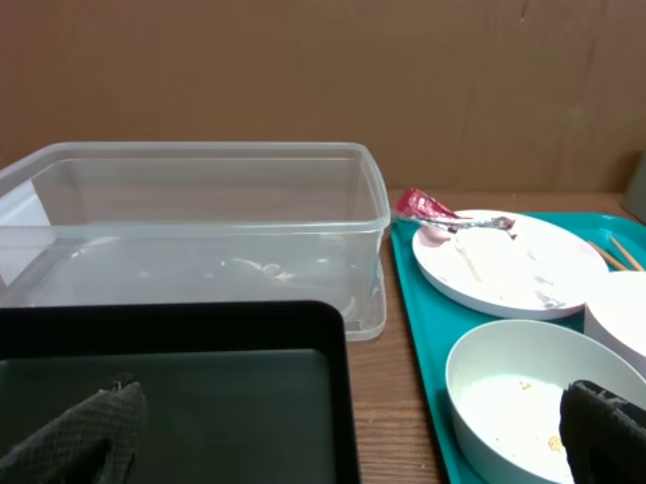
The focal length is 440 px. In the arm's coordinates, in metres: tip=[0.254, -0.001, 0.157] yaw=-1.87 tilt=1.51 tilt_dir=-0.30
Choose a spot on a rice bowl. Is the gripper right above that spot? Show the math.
Rice bowl: pixel (529, 397)
Going straight down, the gripper lands: below the image
Offset right in the image ≈ 0.126 m
Offset up in the image ≈ 0.138 m
Image right, in the arm's axes = (cos(yaw), sin(yaw)) = (cos(-1.87), sin(-1.87)) = (-0.295, -0.956)
Image up, in the arm's axes = (-sin(yaw), cos(yaw)) = (0.956, -0.295)
Move = offset right · image right + offset up · image up = 0.126 · (-0.295, -0.956) + 0.138 · (0.956, -0.295) = (0.095, -0.161) m
New position = tip + move = (0.254, -0.001) + (0.095, -0.161) = (0.349, -0.162) m
Distance to move = √(0.095² + (-0.161)²) = 0.187 m
Lined up (within 0.02 m)? 0.187 ≥ 0.02, so no
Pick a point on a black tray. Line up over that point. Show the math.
Black tray: pixel (233, 410)
Going straight down, the gripper lands: below the image
Offset right in the image ≈ -0.072 m
Offset up in the image ≈ 0.128 m
Image right, in the arm's axes = (cos(yaw), sin(yaw)) = (cos(-1.87), sin(-1.87)) = (-0.295, -0.956)
Image up, in the arm's axes = (-sin(yaw), cos(yaw)) = (0.956, -0.295)
Move = offset right · image right + offset up · image up = -0.072 · (-0.295, -0.956) + 0.128 · (0.956, -0.295) = (0.144, 0.031) m
New position = tip + move = (0.254, -0.001) + (0.144, 0.031) = (0.398, 0.030) m
Distance to move = √(0.144² + 0.031²) = 0.147 m
Lined up before the move (within 0.02 m)? 0.147 ≥ 0.02, so no
